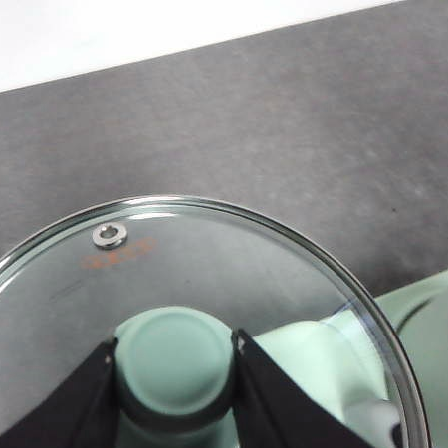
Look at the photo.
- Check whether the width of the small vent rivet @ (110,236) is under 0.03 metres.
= yes
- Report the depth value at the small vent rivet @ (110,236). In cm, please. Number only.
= 16.5
